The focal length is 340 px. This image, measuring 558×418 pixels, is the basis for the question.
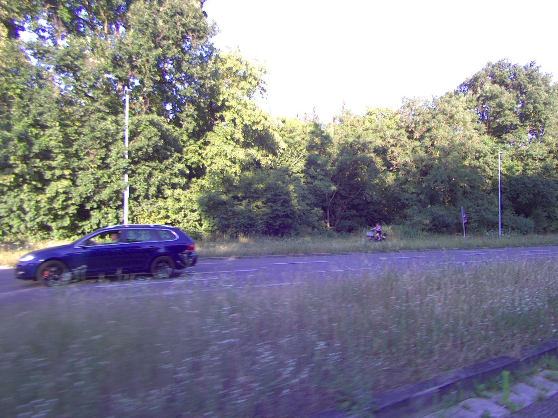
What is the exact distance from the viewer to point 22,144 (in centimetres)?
1727

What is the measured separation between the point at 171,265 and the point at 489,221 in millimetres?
43061

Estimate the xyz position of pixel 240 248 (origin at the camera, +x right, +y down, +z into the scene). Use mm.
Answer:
(-2003, 1952, 17797)

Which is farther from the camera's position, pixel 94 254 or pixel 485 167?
pixel 485 167

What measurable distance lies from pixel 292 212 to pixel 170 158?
29.9 feet

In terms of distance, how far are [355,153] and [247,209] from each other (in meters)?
16.1

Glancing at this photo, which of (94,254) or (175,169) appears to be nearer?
(94,254)

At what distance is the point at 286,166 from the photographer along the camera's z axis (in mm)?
31178

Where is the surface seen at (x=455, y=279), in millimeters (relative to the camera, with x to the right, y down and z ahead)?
(3105, 1190, 5913)

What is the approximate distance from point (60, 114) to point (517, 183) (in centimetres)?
4278

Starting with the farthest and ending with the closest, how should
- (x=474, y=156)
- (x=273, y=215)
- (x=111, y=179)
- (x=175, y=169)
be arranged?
(x=474, y=156) → (x=273, y=215) → (x=175, y=169) → (x=111, y=179)

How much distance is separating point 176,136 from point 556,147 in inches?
1820

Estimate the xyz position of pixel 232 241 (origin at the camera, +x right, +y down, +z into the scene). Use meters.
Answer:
(-3.02, 2.01, 22.44)

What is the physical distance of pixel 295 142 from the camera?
32.5 m

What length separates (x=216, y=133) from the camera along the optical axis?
26.2m

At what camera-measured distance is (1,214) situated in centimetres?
1956

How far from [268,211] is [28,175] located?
1361 cm

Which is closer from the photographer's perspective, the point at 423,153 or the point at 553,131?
the point at 423,153

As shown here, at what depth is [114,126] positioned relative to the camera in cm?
2045

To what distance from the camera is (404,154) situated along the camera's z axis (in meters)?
33.1

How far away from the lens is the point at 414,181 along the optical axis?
34.4m

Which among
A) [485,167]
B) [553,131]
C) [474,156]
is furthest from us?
[553,131]

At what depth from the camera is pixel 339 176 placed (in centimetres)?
4091
